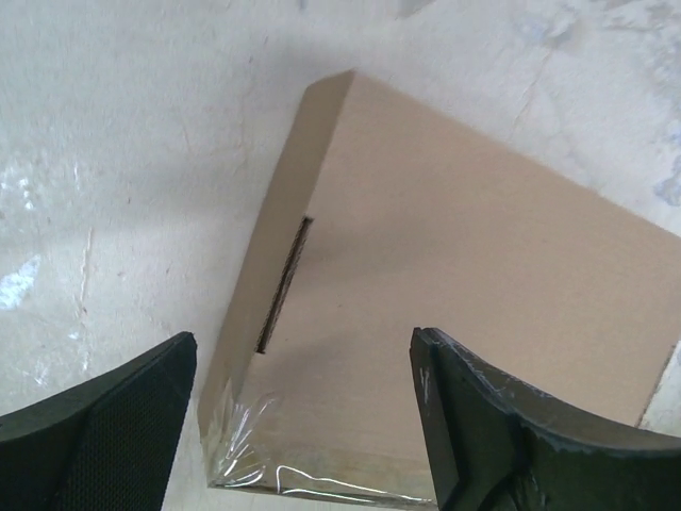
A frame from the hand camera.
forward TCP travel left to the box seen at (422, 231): 0.062 m.
